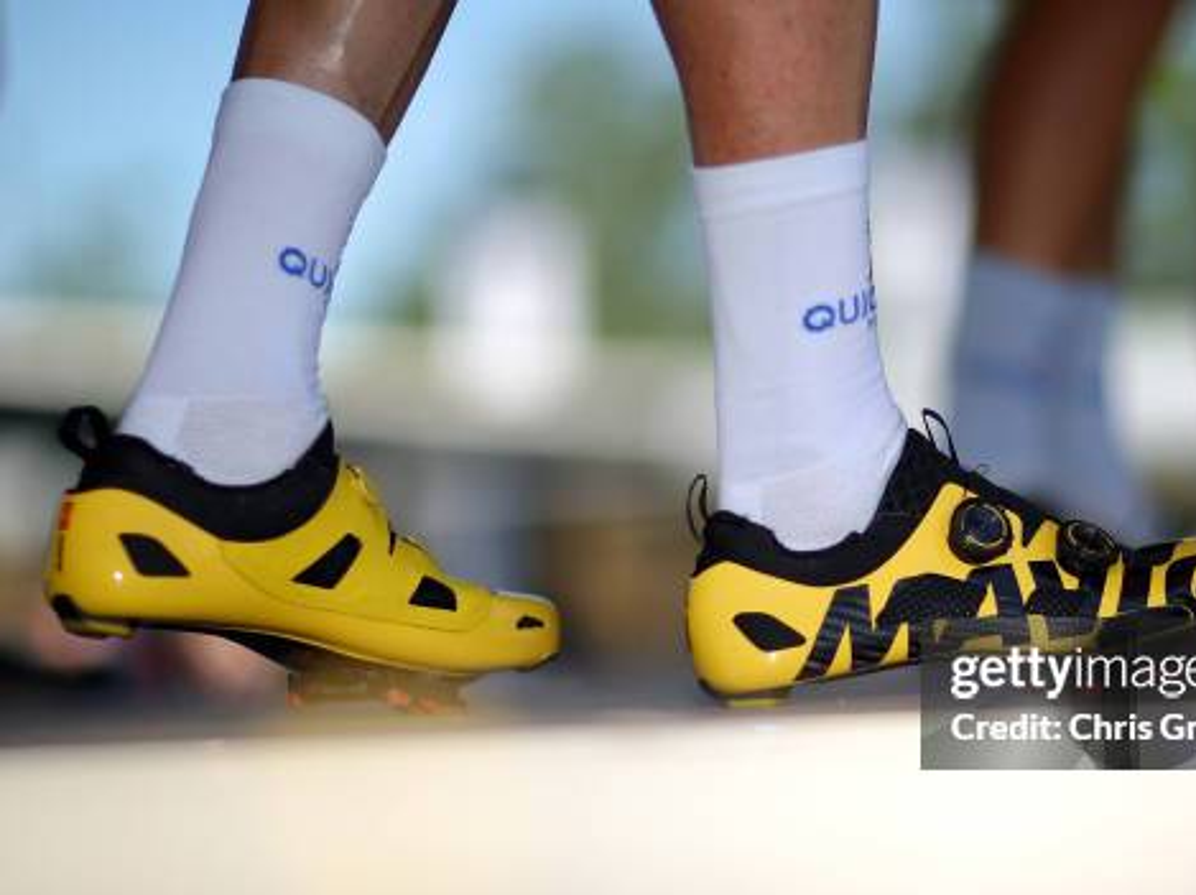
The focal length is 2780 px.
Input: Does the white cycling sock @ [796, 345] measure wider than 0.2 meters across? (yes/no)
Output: No
